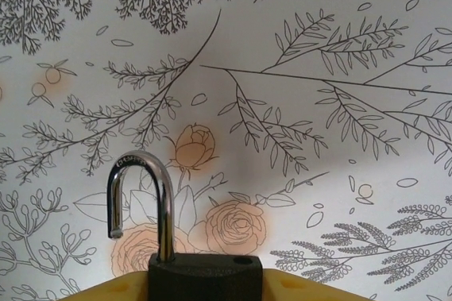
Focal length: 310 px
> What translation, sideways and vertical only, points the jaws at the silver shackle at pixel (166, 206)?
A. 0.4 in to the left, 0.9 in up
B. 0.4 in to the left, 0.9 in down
A
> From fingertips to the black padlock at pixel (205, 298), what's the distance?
0.5 in
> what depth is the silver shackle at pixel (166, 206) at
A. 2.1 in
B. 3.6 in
B
